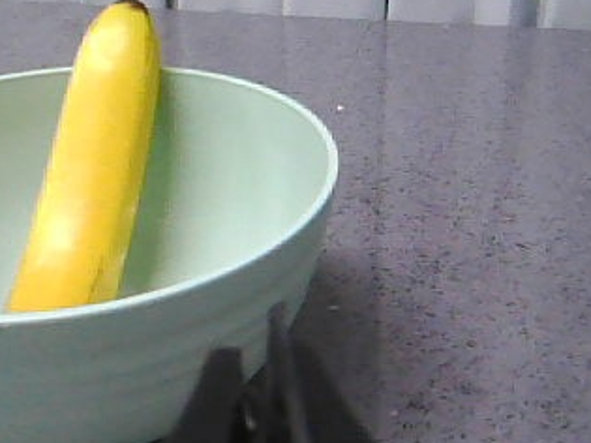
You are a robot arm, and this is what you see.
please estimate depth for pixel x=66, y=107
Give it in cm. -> 37.9 cm
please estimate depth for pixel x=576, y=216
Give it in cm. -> 49.7 cm
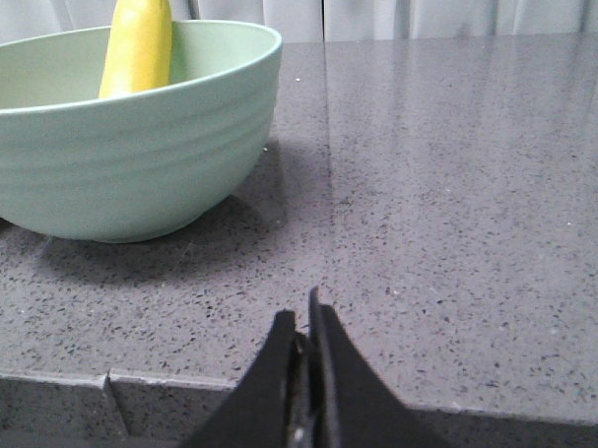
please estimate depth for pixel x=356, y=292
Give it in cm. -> 23.4 cm
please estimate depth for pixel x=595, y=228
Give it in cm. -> 26.7 cm
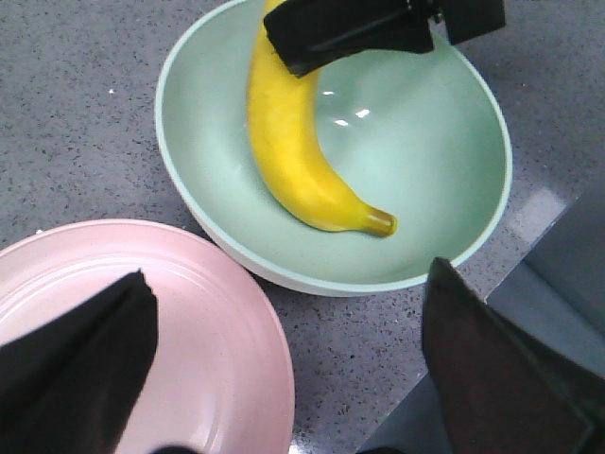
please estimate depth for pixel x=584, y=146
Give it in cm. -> 41.0 cm
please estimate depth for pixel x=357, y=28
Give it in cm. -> 21.5 cm
